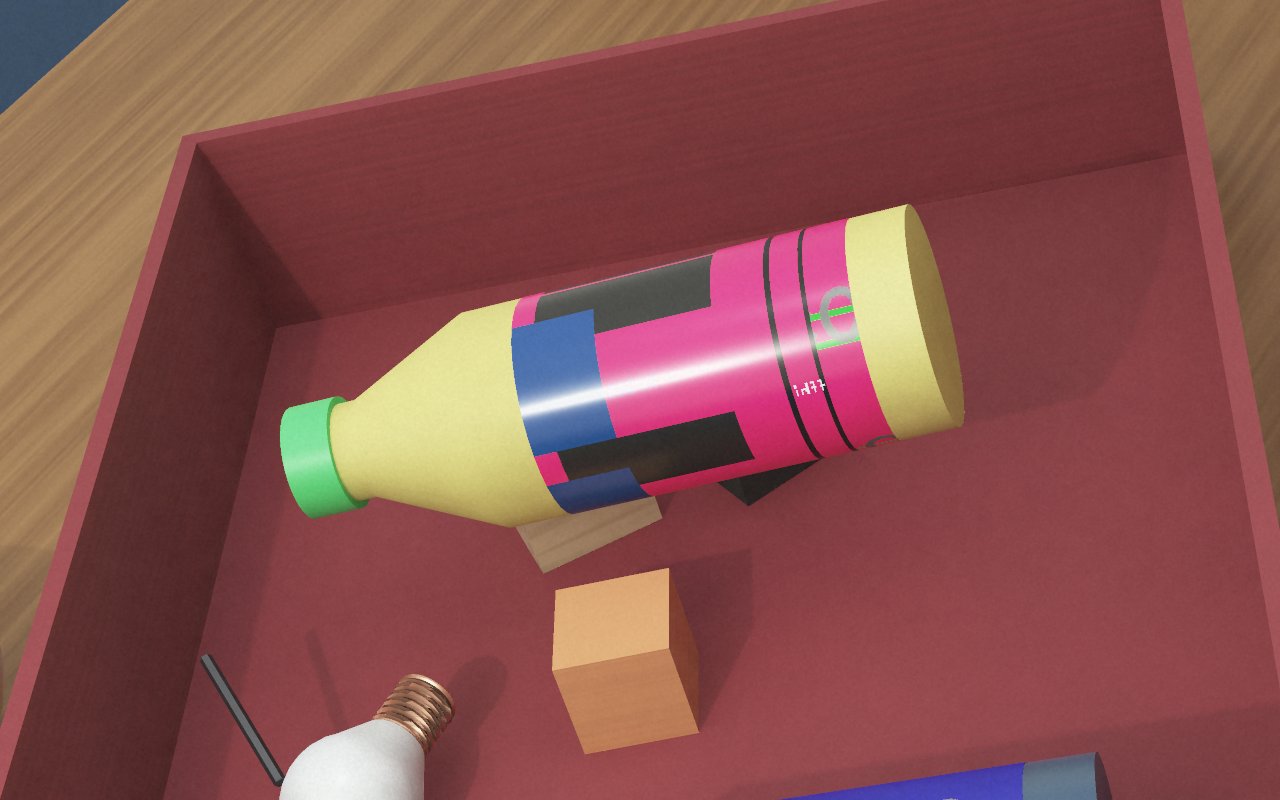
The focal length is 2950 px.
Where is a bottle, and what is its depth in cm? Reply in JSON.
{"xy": [649, 382], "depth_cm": 72.0}
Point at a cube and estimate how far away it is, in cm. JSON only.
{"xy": [626, 661], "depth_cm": 72.4}
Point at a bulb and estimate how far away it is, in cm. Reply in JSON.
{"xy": [376, 749], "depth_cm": 71.8}
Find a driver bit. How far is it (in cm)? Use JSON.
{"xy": [243, 720], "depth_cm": 73.9}
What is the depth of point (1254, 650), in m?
0.710
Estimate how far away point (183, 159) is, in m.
0.885
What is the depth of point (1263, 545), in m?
0.632
